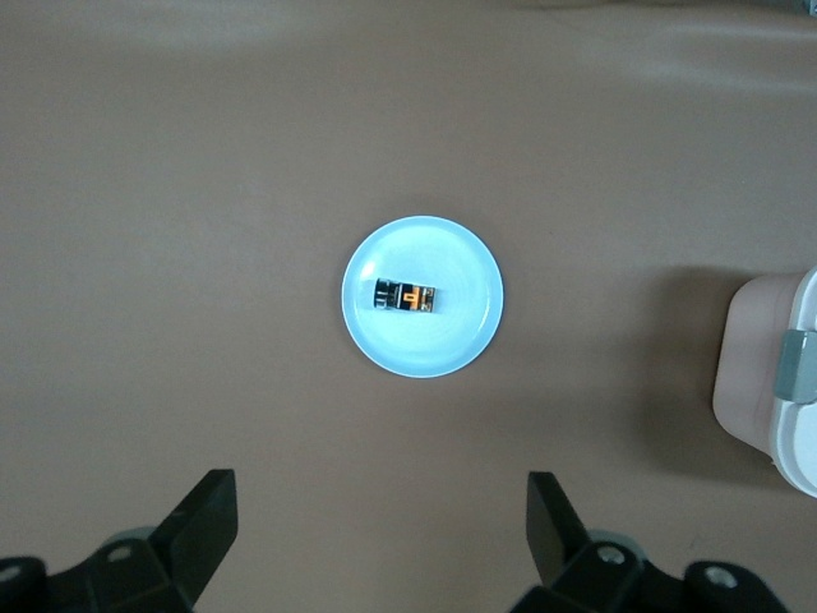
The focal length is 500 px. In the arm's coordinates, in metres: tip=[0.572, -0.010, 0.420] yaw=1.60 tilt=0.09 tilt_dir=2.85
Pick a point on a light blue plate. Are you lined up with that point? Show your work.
Light blue plate: at (432, 252)
Where the gripper would land: (395, 363)
Offset right in the image ≈ 0.047 m
Offset up in the image ≈ 0.130 m
Image right, in the arm's axes = (cos(yaw), sin(yaw)) = (cos(1.60), sin(1.60)) = (-0.029, 1.000)
Image up, in the arm's axes = (-sin(yaw), cos(yaw)) = (-1.000, -0.029)
Move = offset right * image right + offset up * image up = 0.047 * (-0.029, 1.000) + 0.130 * (-1.000, -0.029) = (-0.131, 0.043) m
New position = tip + move = (0.572, -0.010) + (-0.131, 0.043) = (0.441, 0.033) m
Distance to move = sqrt((-0.131)^2 + 0.043^2) = 0.138 m
Lined up (within 0.02 m)? 0.138 >= 0.02, so no
